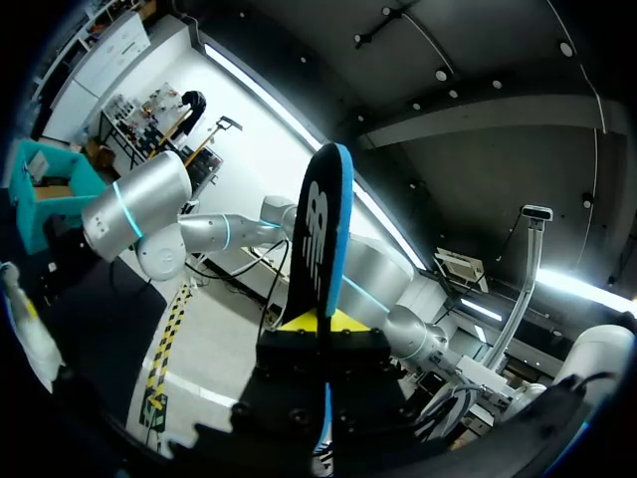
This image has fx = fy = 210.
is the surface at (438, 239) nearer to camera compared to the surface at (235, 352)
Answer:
no
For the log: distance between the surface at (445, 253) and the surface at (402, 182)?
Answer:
1.44 m
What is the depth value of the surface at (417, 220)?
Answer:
3.71 m
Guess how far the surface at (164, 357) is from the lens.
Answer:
0.91 m
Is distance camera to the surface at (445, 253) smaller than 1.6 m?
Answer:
no
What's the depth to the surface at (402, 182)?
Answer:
3.42 m
